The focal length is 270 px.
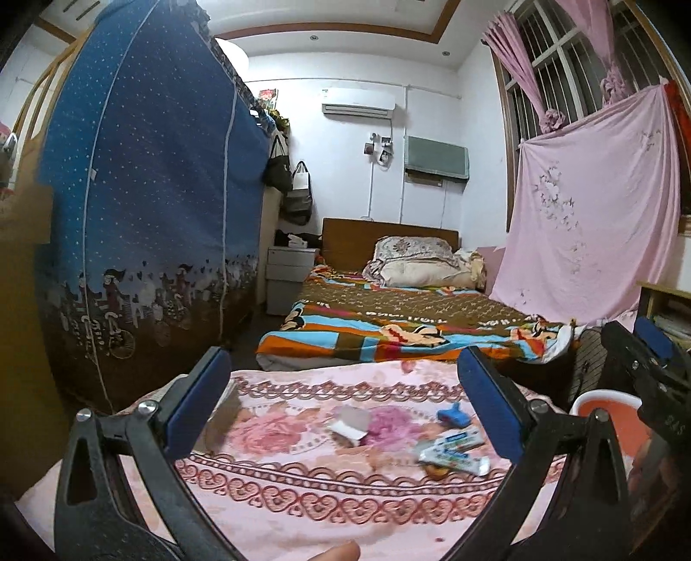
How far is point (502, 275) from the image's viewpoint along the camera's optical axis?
5.622ft

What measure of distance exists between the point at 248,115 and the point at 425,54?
255.3 centimetres

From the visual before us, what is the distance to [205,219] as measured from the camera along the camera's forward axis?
1.015 m

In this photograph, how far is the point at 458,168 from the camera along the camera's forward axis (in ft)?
8.289

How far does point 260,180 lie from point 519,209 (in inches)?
75.04

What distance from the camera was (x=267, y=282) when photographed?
2.246m

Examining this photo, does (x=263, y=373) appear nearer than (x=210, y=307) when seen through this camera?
Yes

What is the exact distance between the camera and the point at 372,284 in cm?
209.2

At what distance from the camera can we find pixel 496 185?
1.971 metres

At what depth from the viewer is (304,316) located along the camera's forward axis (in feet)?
3.298

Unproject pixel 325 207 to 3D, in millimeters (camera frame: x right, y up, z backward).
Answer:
(-156, 700, -2684)

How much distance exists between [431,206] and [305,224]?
4.419 ft

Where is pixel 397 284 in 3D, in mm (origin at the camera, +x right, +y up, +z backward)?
(437, -74, -2038)

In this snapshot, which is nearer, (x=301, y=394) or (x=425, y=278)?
(x=301, y=394)

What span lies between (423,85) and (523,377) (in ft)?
10.586

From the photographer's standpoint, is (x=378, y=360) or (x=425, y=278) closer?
(x=378, y=360)

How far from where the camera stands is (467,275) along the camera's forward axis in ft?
6.961

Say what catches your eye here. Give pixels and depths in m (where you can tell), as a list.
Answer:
- torn white-and-grey wrapper (348, 426): 0.265 m
- crumpled blue scrap (453, 414): 0.253 m
- pink floral blanket (302, 501): 0.152 m
- white-rimmed orange bin (605, 396)
